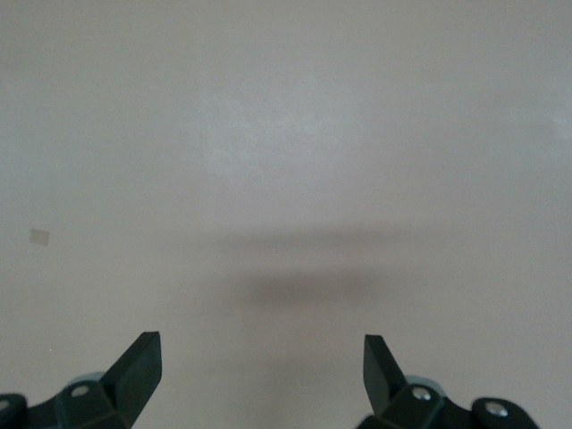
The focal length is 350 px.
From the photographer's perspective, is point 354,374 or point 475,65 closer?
point 475,65

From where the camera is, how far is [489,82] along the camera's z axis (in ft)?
1.732

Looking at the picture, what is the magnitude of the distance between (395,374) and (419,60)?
52.9 centimetres

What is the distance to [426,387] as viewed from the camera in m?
0.106

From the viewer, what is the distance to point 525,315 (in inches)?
22.38

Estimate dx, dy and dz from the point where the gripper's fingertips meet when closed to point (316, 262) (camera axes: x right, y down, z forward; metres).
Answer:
(0.057, 0.015, 0.396)

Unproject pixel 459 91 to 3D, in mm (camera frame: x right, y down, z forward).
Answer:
(265, -192, 530)

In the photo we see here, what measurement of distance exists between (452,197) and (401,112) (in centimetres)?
15.7

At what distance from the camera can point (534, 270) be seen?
56.0 centimetres

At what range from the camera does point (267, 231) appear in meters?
0.554

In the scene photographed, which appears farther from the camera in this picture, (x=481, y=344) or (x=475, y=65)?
(x=481, y=344)

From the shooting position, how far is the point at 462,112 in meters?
0.533

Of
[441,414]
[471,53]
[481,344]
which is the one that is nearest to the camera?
[441,414]

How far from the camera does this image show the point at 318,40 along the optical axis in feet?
1.712

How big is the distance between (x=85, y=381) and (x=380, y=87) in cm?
53.0

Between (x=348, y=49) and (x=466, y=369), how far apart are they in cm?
55.7

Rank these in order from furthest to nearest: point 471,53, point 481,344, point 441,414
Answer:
point 481,344
point 471,53
point 441,414

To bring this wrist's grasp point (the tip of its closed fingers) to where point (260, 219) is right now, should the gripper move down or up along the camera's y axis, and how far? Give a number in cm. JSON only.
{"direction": "up", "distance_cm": 5.4}

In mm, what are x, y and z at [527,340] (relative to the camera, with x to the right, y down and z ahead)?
(401, 208, 573)

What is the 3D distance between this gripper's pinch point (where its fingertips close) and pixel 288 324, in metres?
0.426

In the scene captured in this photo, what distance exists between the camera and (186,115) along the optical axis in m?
0.535

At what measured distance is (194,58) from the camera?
1.723 feet

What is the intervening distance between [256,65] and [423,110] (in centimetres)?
26.6

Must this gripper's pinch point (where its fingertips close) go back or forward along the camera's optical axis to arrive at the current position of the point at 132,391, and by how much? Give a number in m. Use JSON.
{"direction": "back", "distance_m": 0.041}

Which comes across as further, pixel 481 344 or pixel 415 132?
pixel 481 344

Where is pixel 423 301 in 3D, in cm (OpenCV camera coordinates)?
(22.2, 14.1, 56.7)

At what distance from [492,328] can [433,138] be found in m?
0.330
